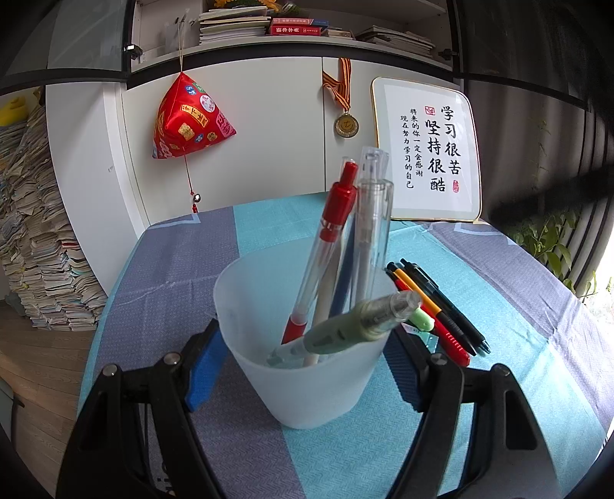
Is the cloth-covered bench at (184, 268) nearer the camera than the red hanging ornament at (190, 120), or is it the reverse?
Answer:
The cloth-covered bench
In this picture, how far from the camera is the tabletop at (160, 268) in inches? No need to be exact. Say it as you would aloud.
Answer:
Ten inches
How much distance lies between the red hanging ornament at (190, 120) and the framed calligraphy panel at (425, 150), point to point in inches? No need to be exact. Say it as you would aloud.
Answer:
Sixteen inches
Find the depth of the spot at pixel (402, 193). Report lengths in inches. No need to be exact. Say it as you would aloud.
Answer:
Thirteen inches
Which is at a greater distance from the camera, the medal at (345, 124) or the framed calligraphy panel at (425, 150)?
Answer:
The medal
